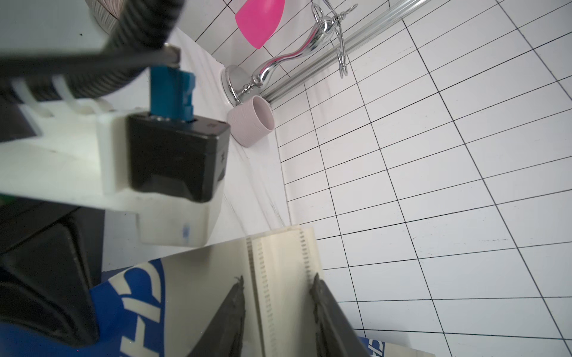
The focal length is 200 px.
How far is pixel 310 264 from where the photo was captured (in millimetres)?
96

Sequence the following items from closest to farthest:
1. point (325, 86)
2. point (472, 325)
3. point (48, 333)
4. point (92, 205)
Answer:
point (92, 205) < point (48, 333) < point (472, 325) < point (325, 86)

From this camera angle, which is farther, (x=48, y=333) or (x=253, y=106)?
(x=253, y=106)

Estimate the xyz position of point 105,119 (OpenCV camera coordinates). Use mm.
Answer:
(-58, -19, 67)

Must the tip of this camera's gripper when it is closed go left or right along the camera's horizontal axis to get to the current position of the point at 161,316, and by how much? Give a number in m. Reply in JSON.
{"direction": "left", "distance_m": 0.069}

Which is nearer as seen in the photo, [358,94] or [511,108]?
[511,108]

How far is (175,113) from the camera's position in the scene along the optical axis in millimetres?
79

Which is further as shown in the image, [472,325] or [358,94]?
[358,94]

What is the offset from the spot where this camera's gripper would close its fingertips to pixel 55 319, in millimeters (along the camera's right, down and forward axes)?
(-126, 24, 17)

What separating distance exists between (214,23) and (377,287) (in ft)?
2.470

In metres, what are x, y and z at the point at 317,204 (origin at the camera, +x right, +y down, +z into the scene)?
(0.119, 0.075, 0.612)

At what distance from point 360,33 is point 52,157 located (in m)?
0.754

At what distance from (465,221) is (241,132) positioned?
528 mm

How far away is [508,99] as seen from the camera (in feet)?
1.377

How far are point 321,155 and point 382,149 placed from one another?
0.568ft

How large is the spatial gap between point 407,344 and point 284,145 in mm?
594

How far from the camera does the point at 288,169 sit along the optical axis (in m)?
0.690

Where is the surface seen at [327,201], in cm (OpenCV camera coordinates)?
(14.7, 6.3, 59.6)

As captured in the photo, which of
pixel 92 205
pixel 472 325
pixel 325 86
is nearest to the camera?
pixel 92 205

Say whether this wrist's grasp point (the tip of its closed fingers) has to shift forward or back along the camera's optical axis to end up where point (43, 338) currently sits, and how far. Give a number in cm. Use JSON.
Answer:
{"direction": "forward", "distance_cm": 2.3}

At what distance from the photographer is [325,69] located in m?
0.687

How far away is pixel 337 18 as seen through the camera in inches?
17.91

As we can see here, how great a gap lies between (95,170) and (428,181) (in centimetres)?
57.6

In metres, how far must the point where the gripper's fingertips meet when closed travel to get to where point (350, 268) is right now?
0.503

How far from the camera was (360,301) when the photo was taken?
50.1 cm

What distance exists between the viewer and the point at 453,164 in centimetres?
44.9

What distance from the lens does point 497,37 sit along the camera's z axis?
450 millimetres
